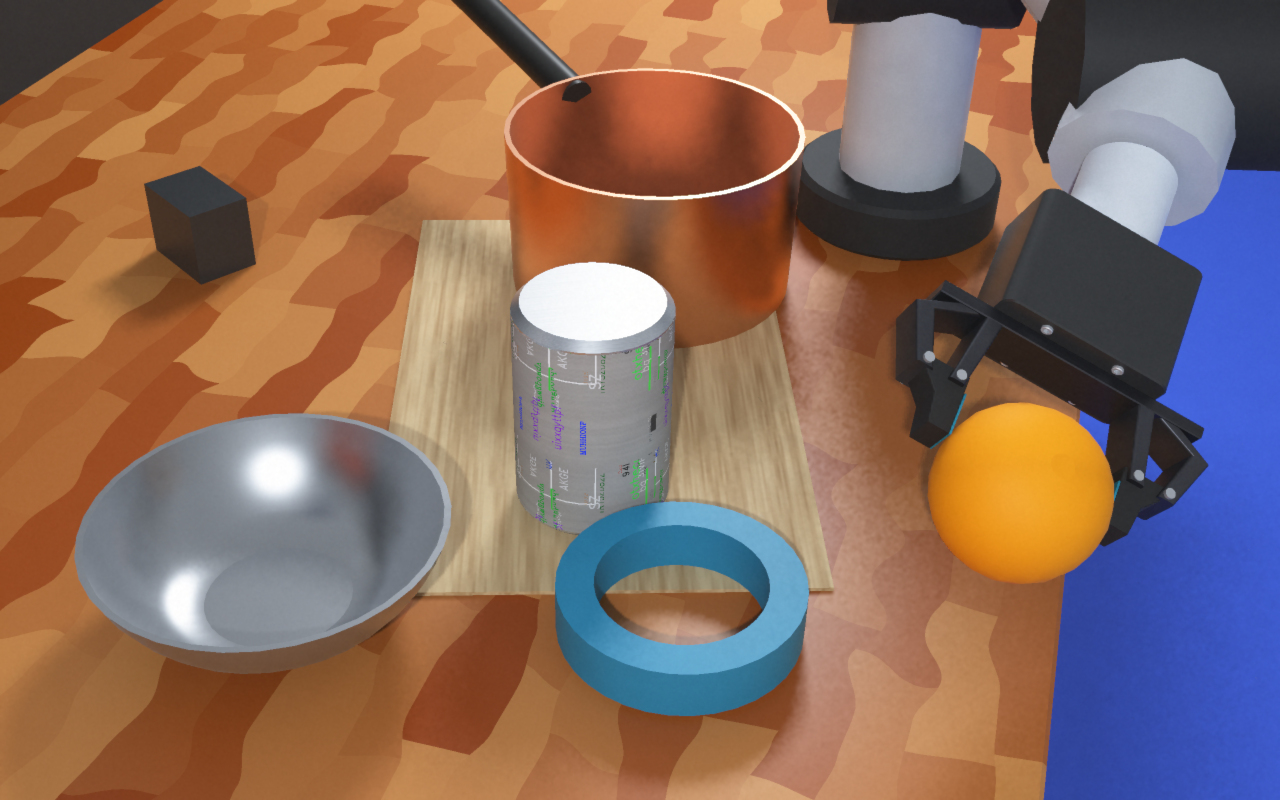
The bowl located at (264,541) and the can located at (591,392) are 17 cm apart.
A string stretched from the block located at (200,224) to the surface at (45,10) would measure 36 cm.
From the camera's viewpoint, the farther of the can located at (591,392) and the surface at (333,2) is the surface at (333,2).
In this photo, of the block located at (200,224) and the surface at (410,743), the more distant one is the block located at (200,224).
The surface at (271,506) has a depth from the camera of 70 cm.
